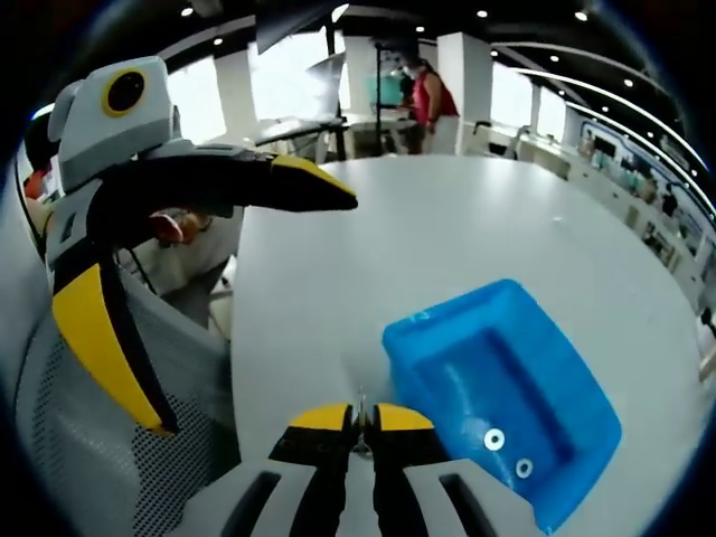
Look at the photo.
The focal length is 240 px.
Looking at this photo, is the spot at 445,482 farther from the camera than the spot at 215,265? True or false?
False.

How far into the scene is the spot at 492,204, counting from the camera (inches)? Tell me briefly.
It's 15.2 inches away.

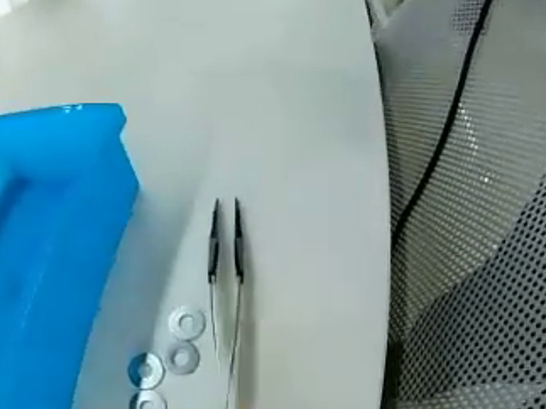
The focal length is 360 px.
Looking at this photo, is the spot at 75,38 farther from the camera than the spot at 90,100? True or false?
True.

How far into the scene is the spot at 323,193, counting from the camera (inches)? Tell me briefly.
It's 7.3 inches away.

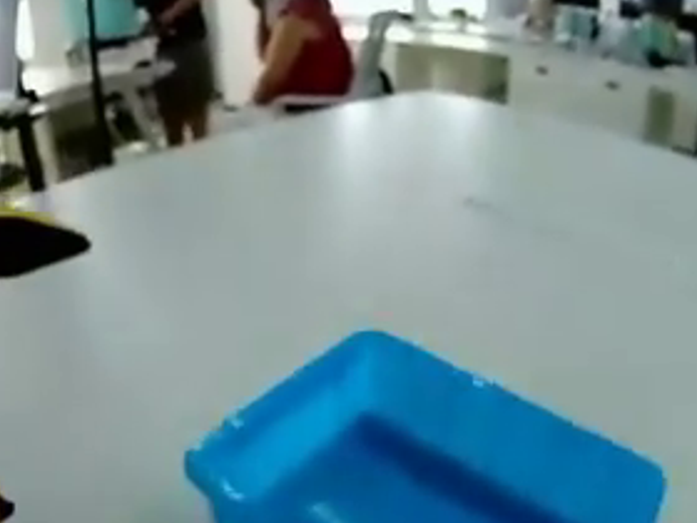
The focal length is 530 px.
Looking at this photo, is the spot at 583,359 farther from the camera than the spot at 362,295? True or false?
False.

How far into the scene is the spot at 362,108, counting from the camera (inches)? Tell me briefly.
It's 40.6 inches away.

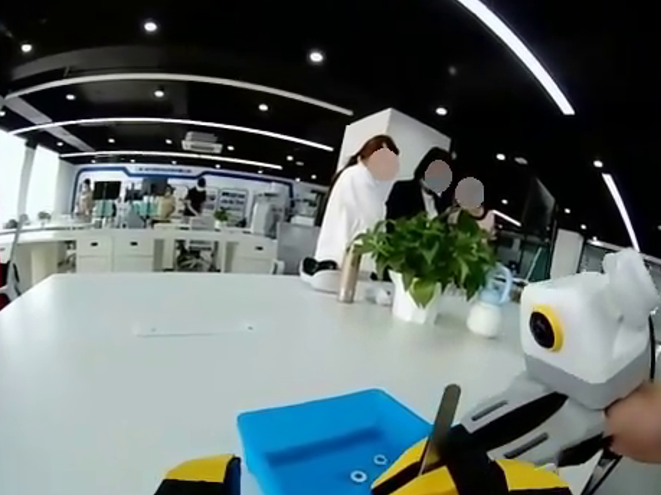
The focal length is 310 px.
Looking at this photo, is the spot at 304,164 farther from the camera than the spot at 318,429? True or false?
True.

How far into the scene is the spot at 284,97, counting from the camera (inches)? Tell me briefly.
It's 142.7 inches away.

